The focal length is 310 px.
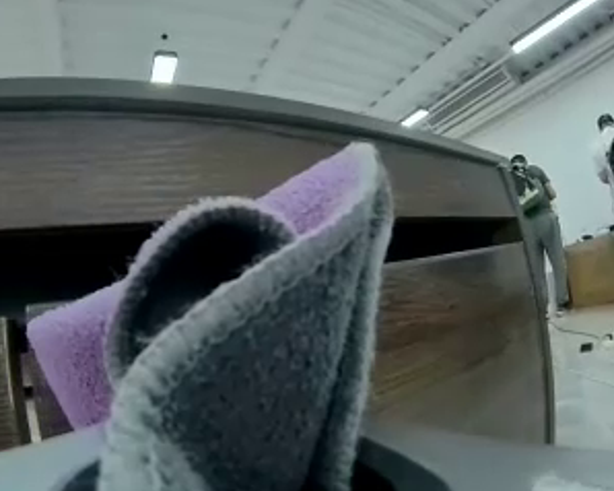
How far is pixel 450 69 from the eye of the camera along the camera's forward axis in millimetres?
3401

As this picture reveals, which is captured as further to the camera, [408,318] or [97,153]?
[408,318]

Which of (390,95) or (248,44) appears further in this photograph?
(390,95)

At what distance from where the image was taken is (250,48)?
256.8 cm

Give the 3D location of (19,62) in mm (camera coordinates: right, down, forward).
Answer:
(-2333, -1598, 1688)

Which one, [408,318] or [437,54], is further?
[437,54]

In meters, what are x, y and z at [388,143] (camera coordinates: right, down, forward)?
(0.052, -0.064, 0.194)

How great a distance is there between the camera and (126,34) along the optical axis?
6.358ft

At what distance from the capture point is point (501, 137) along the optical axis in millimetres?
4103

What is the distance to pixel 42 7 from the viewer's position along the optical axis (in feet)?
4.106

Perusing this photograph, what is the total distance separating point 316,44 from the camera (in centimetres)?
272.6

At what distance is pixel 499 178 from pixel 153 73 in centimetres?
260.4

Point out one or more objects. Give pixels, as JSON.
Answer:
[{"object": "purple-and-grey cloth", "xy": [246, 366]}]

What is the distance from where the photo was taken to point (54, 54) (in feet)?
5.383

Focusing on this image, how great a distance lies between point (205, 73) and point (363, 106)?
216.5 centimetres

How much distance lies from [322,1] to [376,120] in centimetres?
260.9

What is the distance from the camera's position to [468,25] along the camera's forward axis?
2755 mm

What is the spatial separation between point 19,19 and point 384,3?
2968 mm
